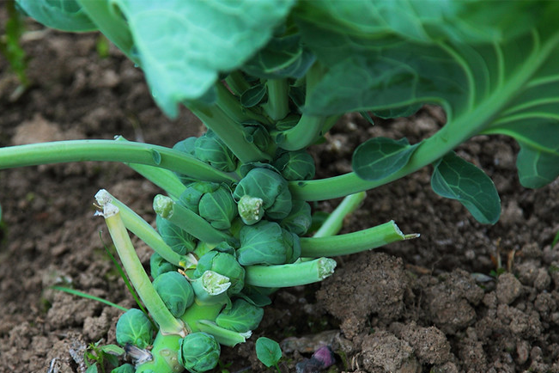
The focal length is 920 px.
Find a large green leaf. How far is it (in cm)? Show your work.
Pixel: (466, 187)
Endpoints: (437, 162), (500, 215)
Size in pixels = sqrt((500 - 437)**2 + (215 - 162)**2) = 82 px
Real size ~ 4.4 cm
Depth = focal length * real size / size in pixels = 920 * 4.4 / 82 = 49.4 cm
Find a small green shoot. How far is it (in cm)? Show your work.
Pixel: (88, 296)
Endpoints: (51, 286), (127, 309)
Size in pixels = sqrt((127 - 51)**2 + (309 - 286)**2) = 79 px
Real size ~ 5.0 cm
Depth = focal length * real size / size in pixels = 920 * 5.0 / 79 = 58.2 cm
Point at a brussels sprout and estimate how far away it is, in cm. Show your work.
Pixel: (267, 245)
Endpoints: (240, 244), (300, 246)
Size in pixels = sqrt((300 - 240)**2 + (246 - 244)**2) = 60 px
Real size ~ 3.2 cm
Depth = focal length * real size / size in pixels = 920 * 3.2 / 60 = 49.1 cm
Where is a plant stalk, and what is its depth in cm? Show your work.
Pixel: (140, 273)
Endpoints: (104, 206), (181, 337)
Size in pixels = sqrt((181 - 104)**2 + (337 - 206)**2) = 152 px
Real size ~ 8.1 cm
Depth = focal length * real size / size in pixels = 920 * 8.1 / 152 = 49.0 cm
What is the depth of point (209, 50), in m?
0.367
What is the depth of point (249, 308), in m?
0.513
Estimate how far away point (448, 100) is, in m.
0.441
